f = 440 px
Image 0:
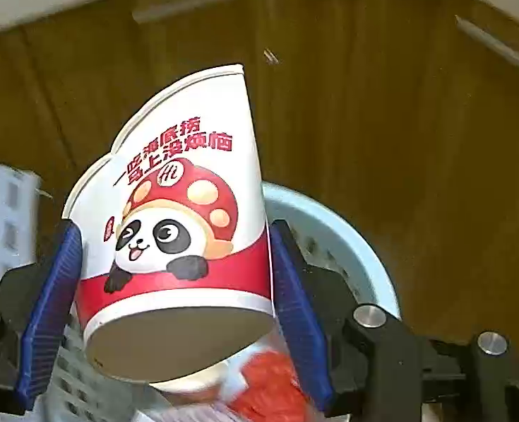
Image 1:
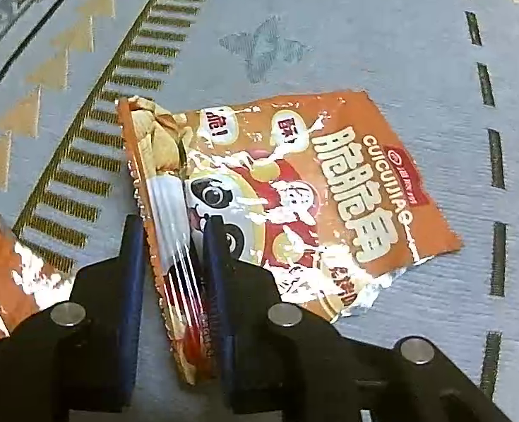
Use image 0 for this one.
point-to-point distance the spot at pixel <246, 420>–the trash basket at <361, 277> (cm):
18
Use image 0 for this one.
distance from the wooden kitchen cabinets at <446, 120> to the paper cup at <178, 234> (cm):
51
